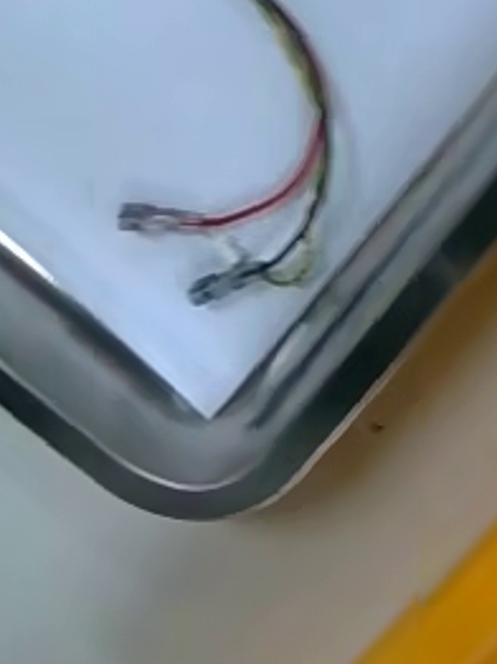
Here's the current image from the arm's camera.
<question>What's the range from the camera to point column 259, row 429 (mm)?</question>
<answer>258 mm</answer>
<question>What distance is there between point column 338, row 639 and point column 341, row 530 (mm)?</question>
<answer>36 mm</answer>
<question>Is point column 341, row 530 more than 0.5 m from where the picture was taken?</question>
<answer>no</answer>
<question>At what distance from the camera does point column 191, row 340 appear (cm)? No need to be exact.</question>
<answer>28 cm</answer>
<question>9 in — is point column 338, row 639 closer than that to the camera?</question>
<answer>no</answer>
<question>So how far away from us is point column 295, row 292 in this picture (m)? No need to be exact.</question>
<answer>0.26 m</answer>
